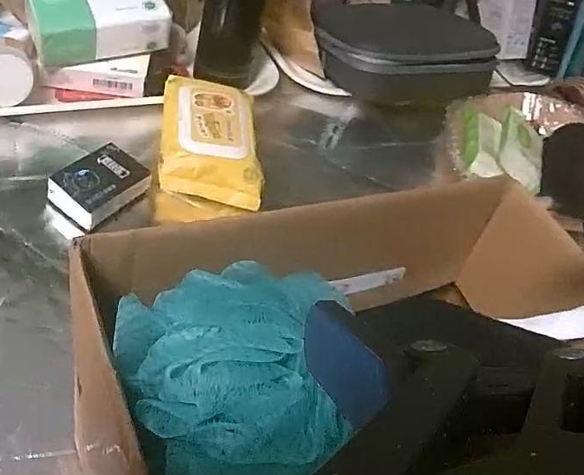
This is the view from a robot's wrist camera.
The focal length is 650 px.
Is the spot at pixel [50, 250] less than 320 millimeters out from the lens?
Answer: No
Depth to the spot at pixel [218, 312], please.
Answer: 243 millimeters
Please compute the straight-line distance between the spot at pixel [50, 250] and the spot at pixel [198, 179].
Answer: 134 millimeters
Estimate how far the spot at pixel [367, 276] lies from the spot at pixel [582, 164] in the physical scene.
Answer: 385 millimeters
